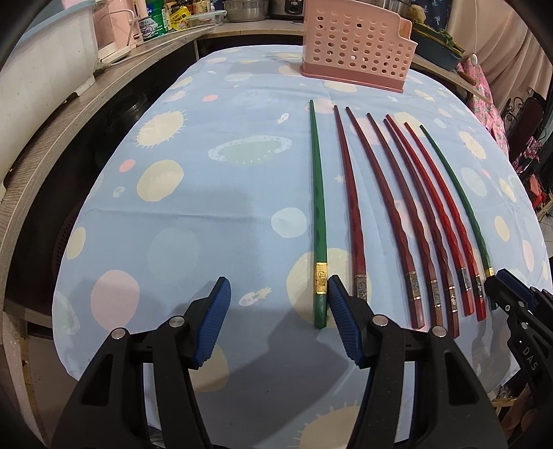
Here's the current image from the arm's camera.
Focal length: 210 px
Of the two, pixel (253,282) and pixel (404,185), the one nearest the camera is pixel (253,282).
Of the pair pixel (131,173) and pixel (351,242), the one farther out is pixel (131,173).
As the crow flies, pixel (122,248) to pixel (268,221) is 5 in.
The depth of pixel (323,220) is 6 in.
The real-world distance between pixel (404,185) and pixel (131,173) is approximately 10 in.
From where the picture was taken, pixel (268,221) is about 6 in away.
